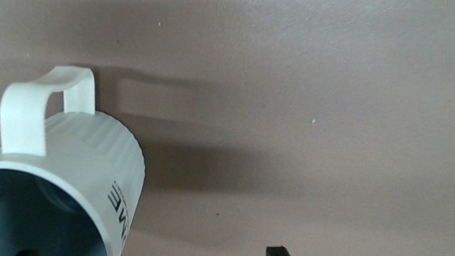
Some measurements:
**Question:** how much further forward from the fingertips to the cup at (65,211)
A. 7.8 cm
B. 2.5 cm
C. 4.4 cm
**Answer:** A

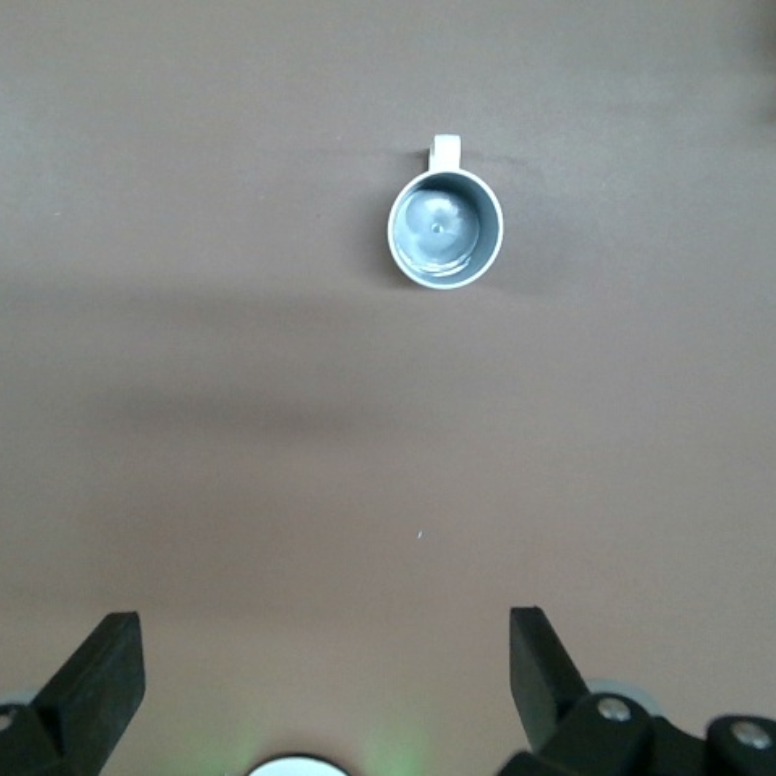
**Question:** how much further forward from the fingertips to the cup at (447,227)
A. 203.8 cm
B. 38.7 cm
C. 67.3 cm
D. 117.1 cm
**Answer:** B

